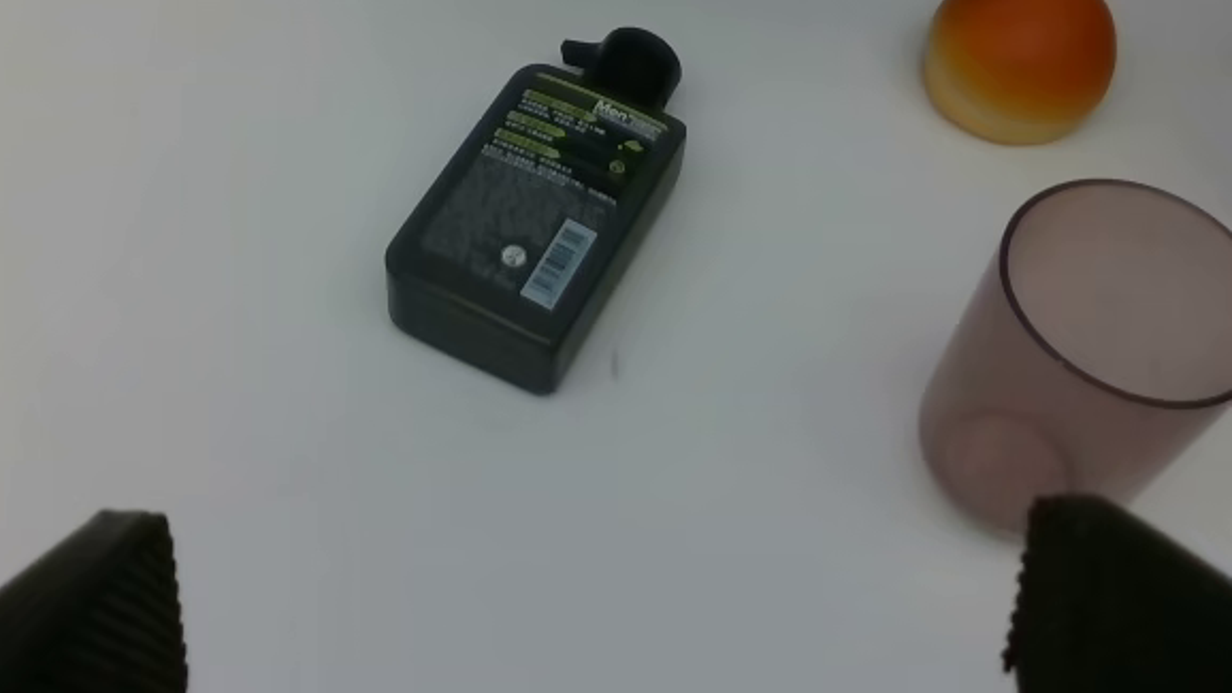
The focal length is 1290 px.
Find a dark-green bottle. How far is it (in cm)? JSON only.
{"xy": [538, 218], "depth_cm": 40.6}
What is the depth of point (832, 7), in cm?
52.1
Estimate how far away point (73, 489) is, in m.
0.382
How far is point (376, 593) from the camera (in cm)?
36.9
